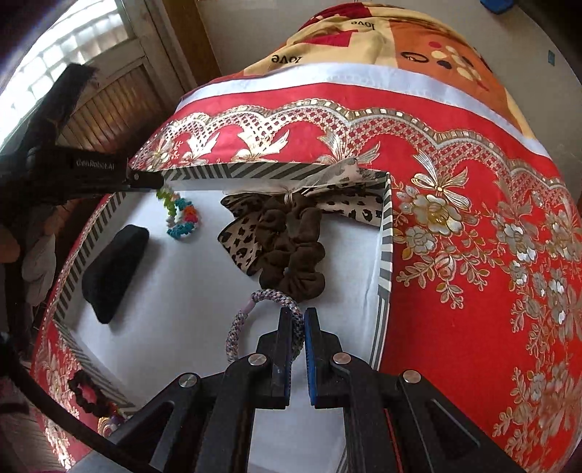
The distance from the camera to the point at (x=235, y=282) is 0.167 metres.
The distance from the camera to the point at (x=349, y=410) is 0.052 metres.
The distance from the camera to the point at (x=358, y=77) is 0.217 metres.
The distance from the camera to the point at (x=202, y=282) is 0.173 metres.
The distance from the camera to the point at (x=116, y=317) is 0.170 metres.
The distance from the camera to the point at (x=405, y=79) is 0.196 metres.
